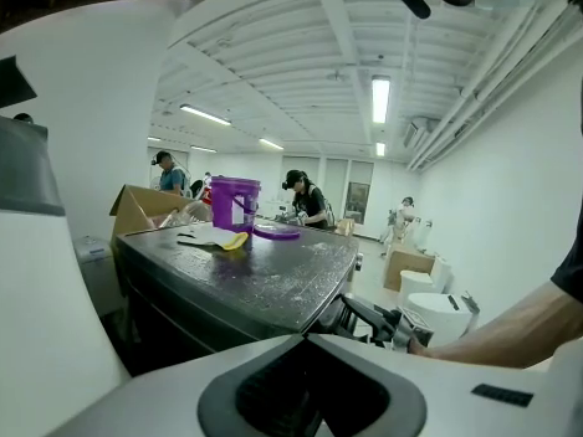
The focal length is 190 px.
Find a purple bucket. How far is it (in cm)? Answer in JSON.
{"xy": [234, 196], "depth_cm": 52.4}
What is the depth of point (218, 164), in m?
5.00
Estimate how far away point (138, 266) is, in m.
0.32
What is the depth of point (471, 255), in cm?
174.4
